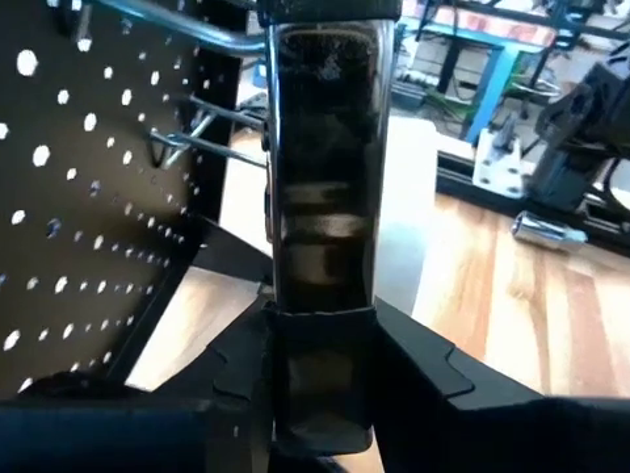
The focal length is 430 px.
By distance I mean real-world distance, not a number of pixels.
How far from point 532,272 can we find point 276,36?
39.6 cm

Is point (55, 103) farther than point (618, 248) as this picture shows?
No

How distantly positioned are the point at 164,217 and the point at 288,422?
0.601 ft

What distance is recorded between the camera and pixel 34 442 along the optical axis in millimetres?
33

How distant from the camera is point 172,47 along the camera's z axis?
0.622ft

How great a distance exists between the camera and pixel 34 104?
4.88 inches

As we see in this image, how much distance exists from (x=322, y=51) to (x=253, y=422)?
0.056 metres

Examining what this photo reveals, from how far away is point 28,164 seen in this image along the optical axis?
0.424 feet

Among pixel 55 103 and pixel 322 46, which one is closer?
pixel 322 46

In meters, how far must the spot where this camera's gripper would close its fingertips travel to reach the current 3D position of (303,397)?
0.029

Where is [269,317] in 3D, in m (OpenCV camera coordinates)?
(-0.009, 0.016, 0.086)

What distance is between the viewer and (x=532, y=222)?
0.434m

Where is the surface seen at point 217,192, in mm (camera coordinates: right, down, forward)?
(-69, -31, 294)

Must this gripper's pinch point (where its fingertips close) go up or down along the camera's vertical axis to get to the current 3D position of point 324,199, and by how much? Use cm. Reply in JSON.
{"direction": "up", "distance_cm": 2.6}

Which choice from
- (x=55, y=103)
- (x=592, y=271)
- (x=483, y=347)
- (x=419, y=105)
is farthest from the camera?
(x=419, y=105)

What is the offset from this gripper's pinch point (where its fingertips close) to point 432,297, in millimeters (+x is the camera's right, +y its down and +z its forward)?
(91, 29, 236)

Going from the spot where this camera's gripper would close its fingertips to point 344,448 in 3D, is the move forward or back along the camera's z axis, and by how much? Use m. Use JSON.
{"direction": "back", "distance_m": 0.023}

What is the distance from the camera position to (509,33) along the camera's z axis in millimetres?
1496

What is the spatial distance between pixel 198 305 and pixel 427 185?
18.3 cm

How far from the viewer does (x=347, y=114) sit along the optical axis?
6.9 cm

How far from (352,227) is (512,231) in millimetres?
424

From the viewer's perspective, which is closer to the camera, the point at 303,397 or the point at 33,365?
the point at 303,397

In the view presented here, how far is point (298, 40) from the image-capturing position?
0.213 ft

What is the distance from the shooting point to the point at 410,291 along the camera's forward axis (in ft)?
0.600

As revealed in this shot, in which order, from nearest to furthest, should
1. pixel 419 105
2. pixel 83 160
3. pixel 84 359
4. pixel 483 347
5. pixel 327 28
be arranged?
pixel 327 28
pixel 83 160
pixel 84 359
pixel 483 347
pixel 419 105

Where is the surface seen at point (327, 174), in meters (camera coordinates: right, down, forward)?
(0.002, -0.010, 0.072)

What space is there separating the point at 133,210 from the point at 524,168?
1.562ft
